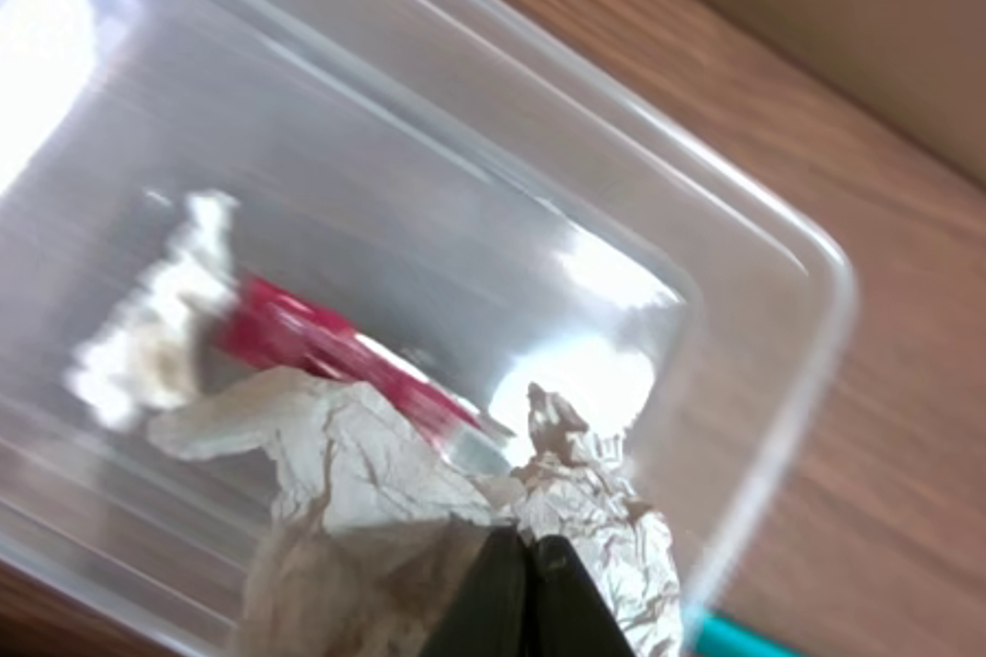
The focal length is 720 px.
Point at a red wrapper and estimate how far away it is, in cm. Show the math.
Location: (301, 333)
Edges: (232, 311), (478, 425)
Apparent size = sqrt((478 - 232)^2 + (425 - 311)^2) = 271 px
True size: about 10.4 cm
Depth = focal length * true size / apparent size = 720 * 10.4 / 271 = 27.6 cm
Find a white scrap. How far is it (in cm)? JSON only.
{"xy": [156, 333], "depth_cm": 26.1}
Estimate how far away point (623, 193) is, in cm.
30.9
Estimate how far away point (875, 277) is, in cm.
32.9
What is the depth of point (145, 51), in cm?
27.8
